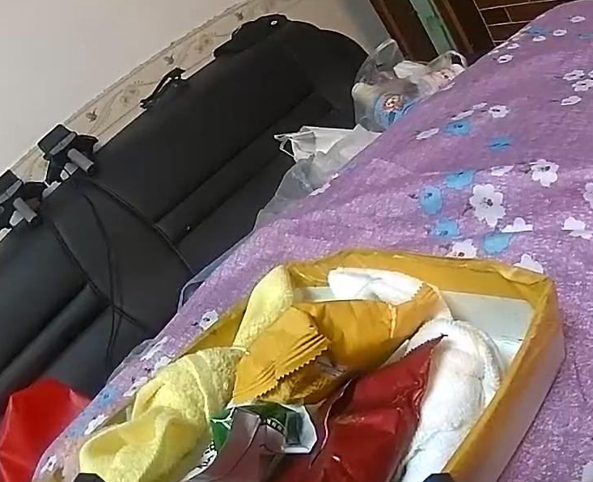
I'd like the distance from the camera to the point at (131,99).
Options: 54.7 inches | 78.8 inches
54.7 inches
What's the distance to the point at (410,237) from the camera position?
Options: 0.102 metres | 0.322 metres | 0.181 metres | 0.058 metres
0.322 metres
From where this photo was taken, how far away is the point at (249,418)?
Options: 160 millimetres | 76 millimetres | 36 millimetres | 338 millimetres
160 millimetres
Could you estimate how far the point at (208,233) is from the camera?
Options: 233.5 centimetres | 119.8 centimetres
119.8 centimetres
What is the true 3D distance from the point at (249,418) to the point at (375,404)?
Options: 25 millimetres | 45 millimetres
45 millimetres
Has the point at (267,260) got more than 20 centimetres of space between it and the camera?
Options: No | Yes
Yes
